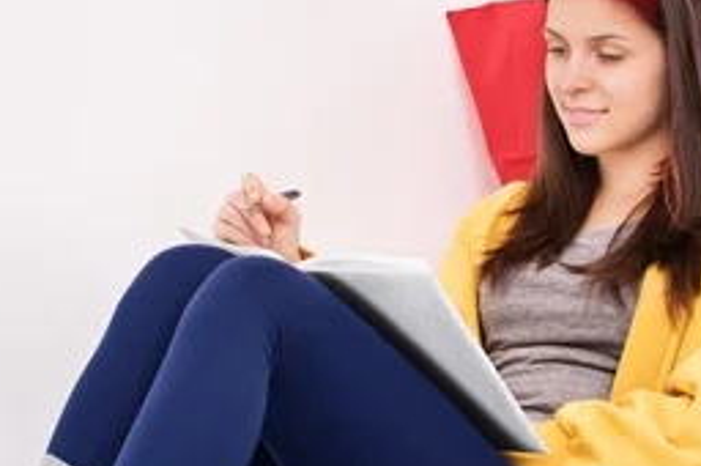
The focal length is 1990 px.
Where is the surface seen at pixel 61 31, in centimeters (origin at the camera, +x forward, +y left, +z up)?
(255, 37, 26)

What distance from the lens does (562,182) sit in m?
2.20

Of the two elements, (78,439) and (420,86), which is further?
(420,86)

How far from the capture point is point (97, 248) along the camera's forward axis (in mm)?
2577

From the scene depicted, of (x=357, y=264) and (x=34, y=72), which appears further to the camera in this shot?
(x=34, y=72)

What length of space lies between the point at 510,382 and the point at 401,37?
0.90 metres

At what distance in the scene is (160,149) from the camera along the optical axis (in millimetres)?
2623

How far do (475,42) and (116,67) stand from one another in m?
0.54

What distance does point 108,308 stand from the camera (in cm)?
258

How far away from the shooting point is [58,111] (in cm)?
254

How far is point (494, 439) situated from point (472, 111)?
1.10 metres

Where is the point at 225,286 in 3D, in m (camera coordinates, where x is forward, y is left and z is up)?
(1.67, 0.10, -0.04)

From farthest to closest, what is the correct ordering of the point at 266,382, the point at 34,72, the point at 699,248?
1. the point at 34,72
2. the point at 699,248
3. the point at 266,382

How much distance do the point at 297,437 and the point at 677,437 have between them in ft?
1.15

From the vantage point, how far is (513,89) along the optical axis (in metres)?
2.76

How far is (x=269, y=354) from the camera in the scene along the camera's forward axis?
1678mm

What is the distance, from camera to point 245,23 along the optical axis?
2.70m

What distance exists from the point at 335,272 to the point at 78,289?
860 mm

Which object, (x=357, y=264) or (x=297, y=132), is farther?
(x=297, y=132)

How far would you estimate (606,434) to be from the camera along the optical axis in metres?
1.82

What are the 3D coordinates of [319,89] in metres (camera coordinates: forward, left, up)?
(2.76, 0.04, 0.20)

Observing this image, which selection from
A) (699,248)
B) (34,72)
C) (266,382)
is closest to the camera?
(266,382)

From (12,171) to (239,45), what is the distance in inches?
14.8
